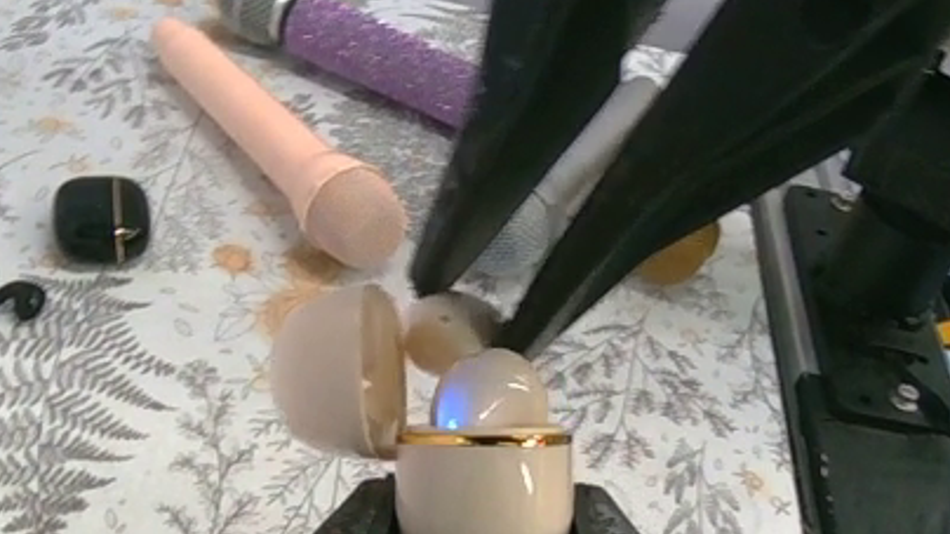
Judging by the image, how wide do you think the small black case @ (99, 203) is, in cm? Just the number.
4.3
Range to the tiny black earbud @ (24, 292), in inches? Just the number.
17.4
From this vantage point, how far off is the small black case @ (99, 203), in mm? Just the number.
479
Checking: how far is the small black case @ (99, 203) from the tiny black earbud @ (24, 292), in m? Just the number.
0.061
